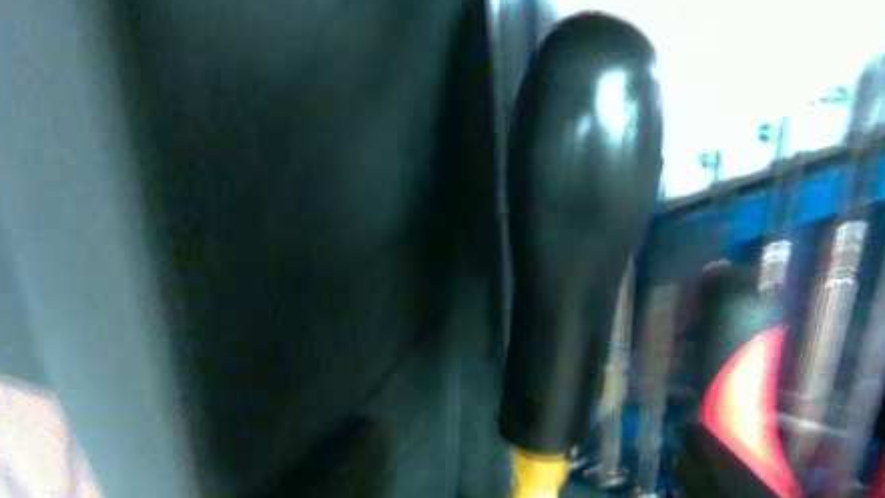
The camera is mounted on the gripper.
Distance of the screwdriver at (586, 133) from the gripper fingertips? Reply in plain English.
From the fingertips, the distance to the screwdriver at (586, 133) comes to 4.8cm.

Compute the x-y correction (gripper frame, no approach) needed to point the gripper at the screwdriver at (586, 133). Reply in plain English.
The alignment correction needed for the screwdriver at (586, 133) in gripper coordinates is 0.9cm to the right and 4.1cm up.

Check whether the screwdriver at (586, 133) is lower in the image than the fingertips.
No.

